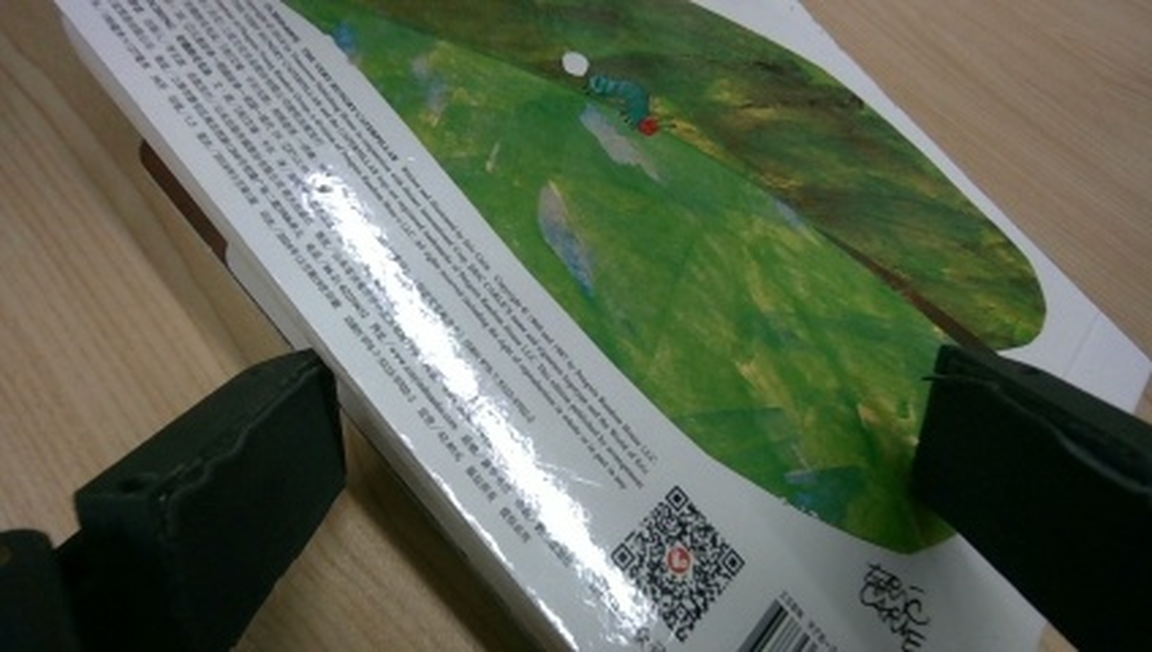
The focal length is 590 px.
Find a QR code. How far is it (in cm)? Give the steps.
Position in the image: (675, 555)
Edge pixels: (641, 525), (714, 598)
Apparent size = sqrt((714 - 641)^2 + (598 - 525)^2) = 103 px
Actual size: about 1.2 cm
Distance = focal length * actual size / apparent size = 590 * 1.2 / 103 = 6.9 cm
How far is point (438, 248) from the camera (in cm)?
8.3
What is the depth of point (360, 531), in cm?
9.4
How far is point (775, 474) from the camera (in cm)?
8.2
